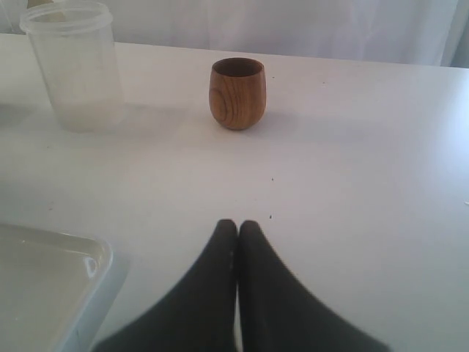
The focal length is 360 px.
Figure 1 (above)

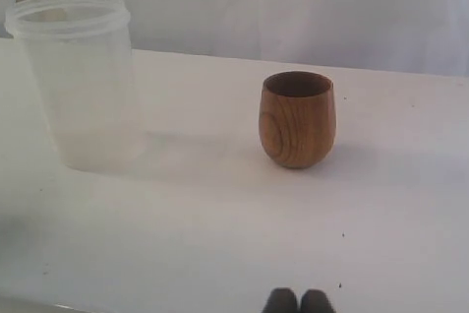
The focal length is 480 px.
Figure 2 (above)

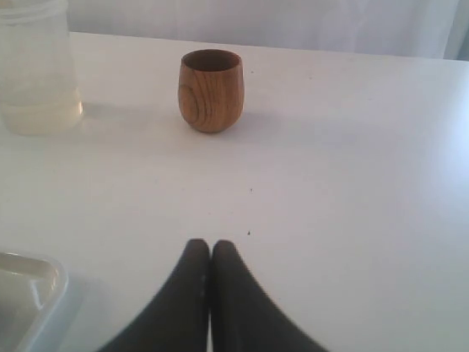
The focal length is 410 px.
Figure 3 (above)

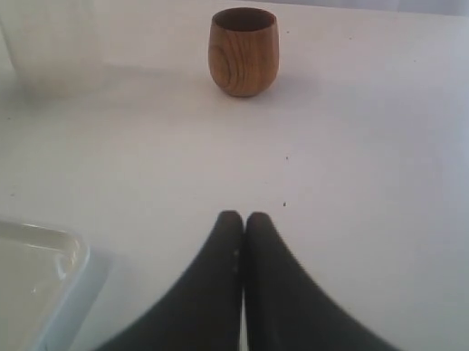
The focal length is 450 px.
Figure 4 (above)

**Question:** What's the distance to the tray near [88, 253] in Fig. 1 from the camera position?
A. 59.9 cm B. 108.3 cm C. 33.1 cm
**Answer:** C.

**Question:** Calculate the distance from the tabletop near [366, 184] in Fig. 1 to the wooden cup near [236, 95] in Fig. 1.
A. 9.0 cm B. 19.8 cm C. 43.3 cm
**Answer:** B.

